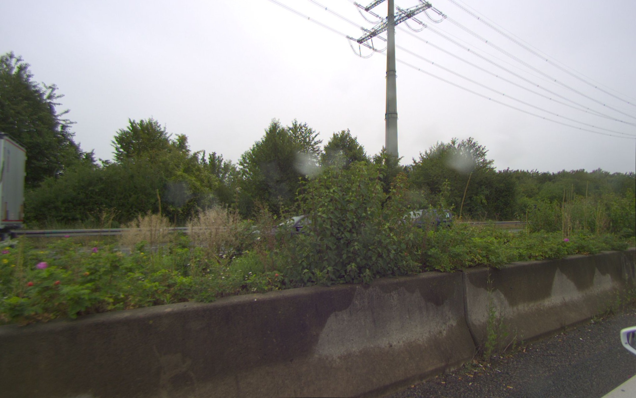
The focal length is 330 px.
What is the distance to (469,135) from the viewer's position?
3658 cm

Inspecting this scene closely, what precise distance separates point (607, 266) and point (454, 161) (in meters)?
32.6

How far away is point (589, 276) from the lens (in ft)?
15.6

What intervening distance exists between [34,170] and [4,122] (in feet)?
46.9

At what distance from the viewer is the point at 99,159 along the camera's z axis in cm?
2535

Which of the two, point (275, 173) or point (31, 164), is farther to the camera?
point (275, 173)

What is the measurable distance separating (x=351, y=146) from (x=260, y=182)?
1709 centimetres

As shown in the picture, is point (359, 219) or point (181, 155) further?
point (181, 155)

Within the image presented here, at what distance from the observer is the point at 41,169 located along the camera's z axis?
36.2ft

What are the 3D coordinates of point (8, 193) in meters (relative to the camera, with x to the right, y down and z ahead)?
(-10.10, -0.25, 10.55)

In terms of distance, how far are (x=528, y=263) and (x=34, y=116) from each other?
2902 centimetres

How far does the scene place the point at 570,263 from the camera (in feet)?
14.9

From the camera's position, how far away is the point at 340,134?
39.2m

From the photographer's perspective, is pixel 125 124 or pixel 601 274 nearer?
pixel 601 274

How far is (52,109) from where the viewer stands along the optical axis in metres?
24.7

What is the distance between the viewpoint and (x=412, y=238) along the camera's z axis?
3.48m

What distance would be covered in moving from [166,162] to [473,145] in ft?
101

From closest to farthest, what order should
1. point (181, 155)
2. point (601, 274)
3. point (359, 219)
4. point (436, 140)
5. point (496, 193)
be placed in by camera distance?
point (359, 219) < point (601, 274) < point (181, 155) < point (496, 193) < point (436, 140)

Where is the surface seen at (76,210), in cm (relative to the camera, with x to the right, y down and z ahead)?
(-1396, 52, 1865)

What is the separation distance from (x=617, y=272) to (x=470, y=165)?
32405mm

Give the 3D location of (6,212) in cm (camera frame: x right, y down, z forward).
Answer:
(-1013, 33, 1054)

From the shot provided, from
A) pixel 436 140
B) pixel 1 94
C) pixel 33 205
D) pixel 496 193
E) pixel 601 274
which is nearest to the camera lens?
pixel 601 274

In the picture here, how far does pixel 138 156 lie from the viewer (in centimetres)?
2499
